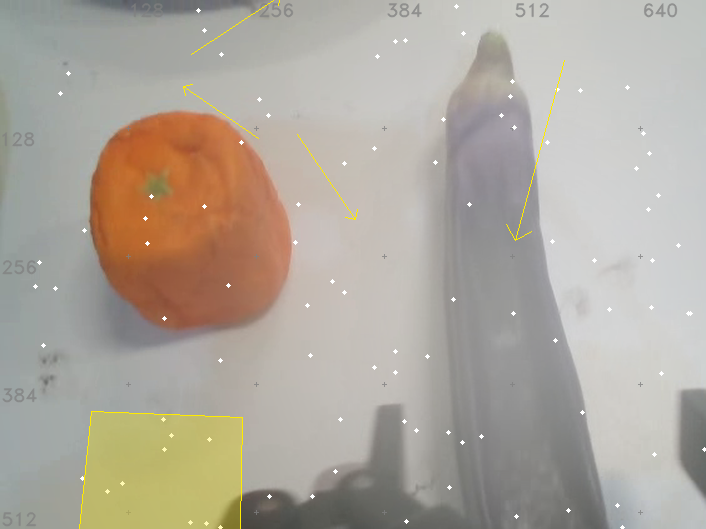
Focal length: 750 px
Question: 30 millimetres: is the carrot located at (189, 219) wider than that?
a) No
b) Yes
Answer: b

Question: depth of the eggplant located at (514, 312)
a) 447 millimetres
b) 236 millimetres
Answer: b

